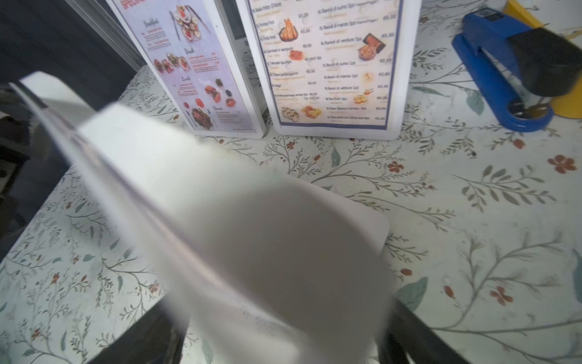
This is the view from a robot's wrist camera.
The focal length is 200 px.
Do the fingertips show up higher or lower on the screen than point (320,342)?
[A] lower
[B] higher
[B]
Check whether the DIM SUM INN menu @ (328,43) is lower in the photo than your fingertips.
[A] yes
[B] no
[B]
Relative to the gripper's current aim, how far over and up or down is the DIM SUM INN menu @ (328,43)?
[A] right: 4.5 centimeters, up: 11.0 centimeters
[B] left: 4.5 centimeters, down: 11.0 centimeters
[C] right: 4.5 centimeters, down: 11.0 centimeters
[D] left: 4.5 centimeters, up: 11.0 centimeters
[A]
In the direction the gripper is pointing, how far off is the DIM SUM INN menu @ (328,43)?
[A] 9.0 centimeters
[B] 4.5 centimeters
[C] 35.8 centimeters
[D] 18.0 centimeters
[D]
